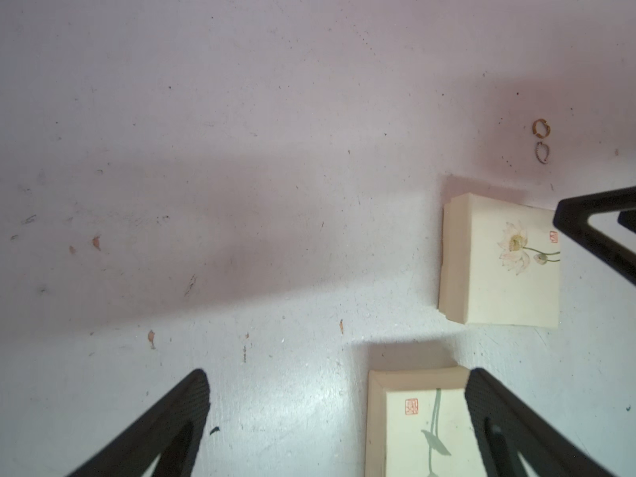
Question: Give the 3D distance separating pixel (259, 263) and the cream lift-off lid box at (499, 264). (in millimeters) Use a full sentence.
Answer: Pixel (259, 263) and the cream lift-off lid box at (499, 264) sit about 171 mm from each other.

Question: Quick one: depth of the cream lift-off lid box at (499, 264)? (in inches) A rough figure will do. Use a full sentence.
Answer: The camera sees the cream lift-off lid box at (499, 264) at a depth of 7 in.

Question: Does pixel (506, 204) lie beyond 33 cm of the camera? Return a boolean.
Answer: False

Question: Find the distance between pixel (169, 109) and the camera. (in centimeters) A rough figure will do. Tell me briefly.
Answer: From the lens, pixel (169, 109) is about 18 cm away.

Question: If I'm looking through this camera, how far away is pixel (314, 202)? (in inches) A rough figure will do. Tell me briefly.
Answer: The z-distance from the camera to pixel (314, 202) is 8 in.

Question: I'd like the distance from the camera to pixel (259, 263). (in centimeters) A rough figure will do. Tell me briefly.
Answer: The range from the camera to pixel (259, 263) is 19 cm.

